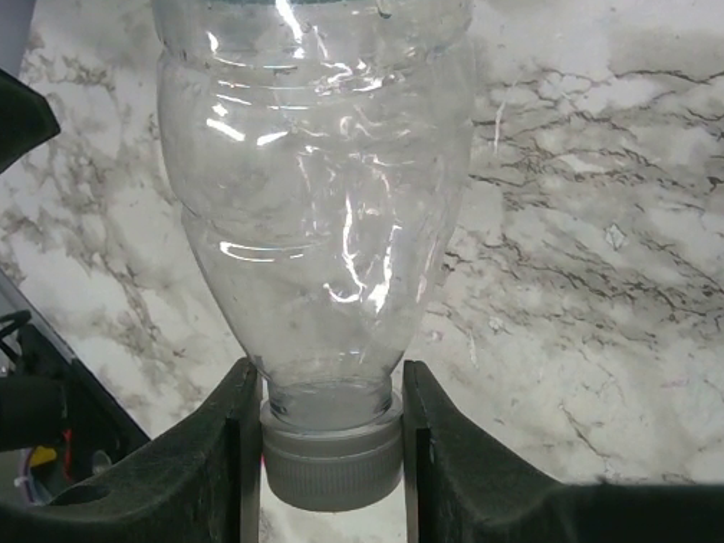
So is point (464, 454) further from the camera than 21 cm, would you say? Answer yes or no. No.
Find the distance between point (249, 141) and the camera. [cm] About 10.8 cm.
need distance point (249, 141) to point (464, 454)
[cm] approx 6.2 cm
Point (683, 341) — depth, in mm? The camera is 251 mm from point (683, 341).
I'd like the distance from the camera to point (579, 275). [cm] 27.8 cm from the camera.
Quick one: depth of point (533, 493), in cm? Estimated at 7.0 cm.
